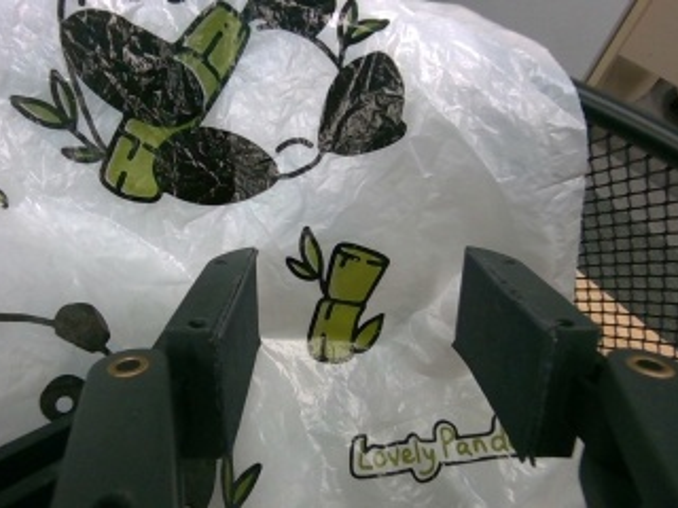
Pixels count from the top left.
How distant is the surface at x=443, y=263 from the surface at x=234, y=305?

roughly 3 in

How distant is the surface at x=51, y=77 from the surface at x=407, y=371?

roughly 6 in

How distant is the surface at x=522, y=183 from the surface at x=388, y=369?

roughly 3 in

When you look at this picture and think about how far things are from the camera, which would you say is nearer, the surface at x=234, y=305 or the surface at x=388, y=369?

the surface at x=234, y=305

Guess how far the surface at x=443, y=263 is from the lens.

roughly 6 in

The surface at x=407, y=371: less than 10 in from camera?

yep

